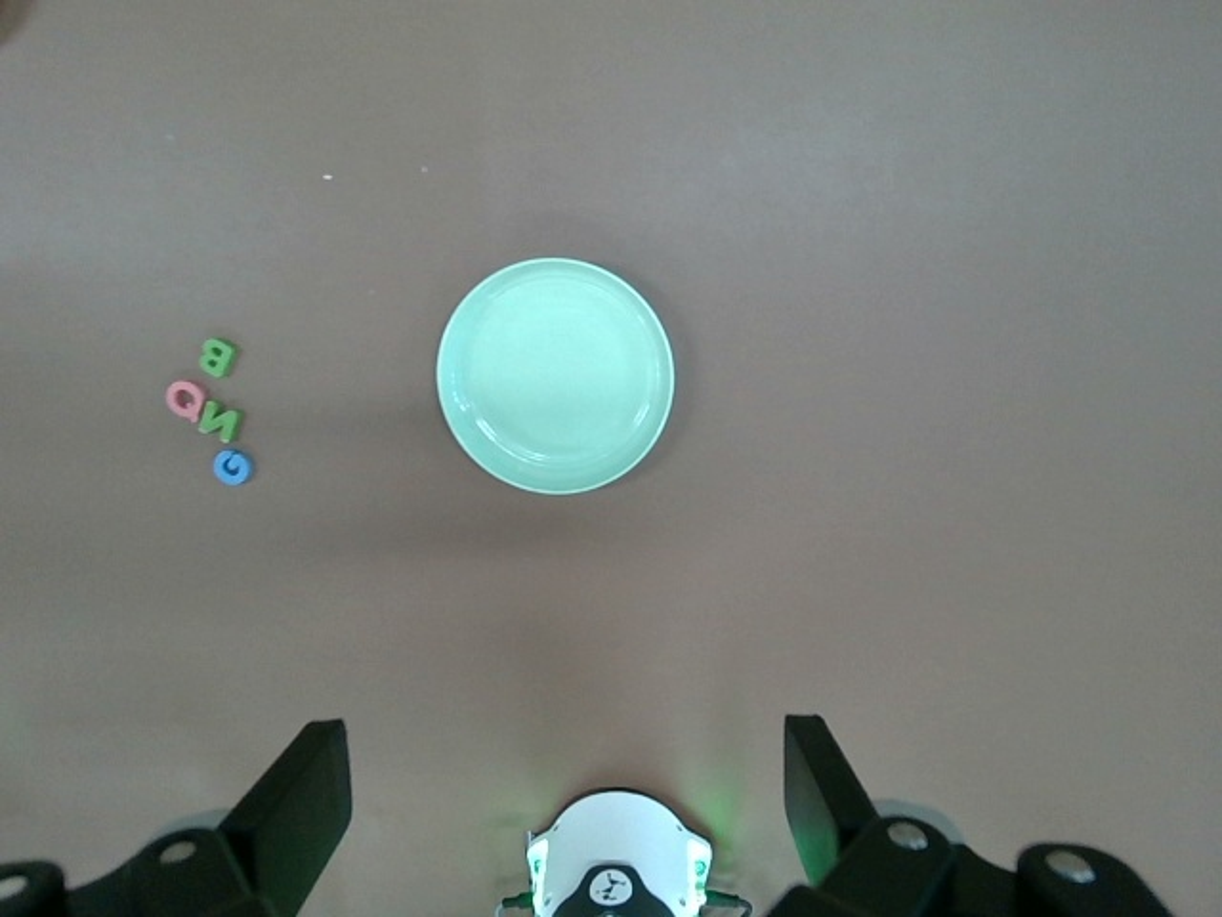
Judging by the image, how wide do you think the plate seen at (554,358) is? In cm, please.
Roughly 19.8cm

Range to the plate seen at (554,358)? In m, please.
Roughly 0.635m

